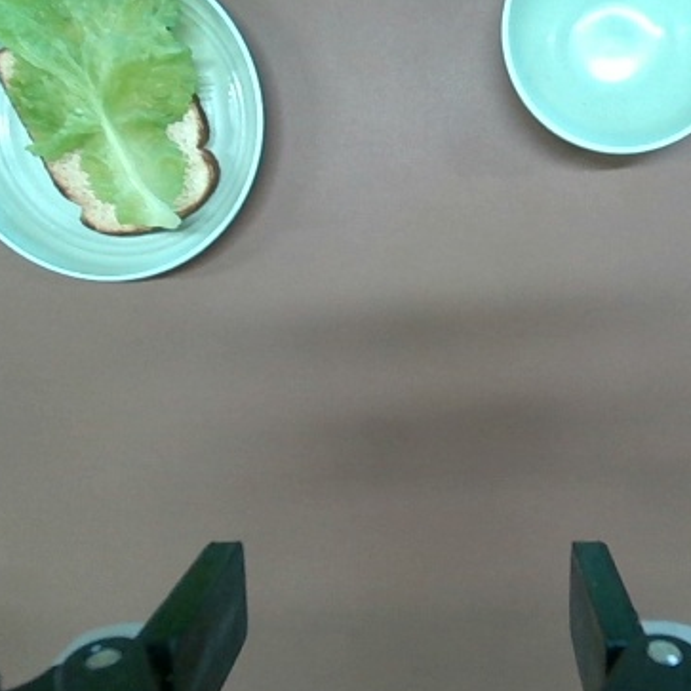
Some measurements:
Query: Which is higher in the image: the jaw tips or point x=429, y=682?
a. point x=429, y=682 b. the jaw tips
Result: b
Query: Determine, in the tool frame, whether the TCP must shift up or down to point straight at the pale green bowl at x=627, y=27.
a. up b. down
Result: a
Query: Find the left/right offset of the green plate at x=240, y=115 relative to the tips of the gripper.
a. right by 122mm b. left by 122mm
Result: b
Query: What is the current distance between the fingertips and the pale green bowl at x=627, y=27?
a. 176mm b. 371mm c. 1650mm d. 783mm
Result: b
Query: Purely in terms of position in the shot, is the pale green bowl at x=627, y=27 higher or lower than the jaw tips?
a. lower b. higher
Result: b
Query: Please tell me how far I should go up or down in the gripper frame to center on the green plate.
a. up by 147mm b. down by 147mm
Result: a
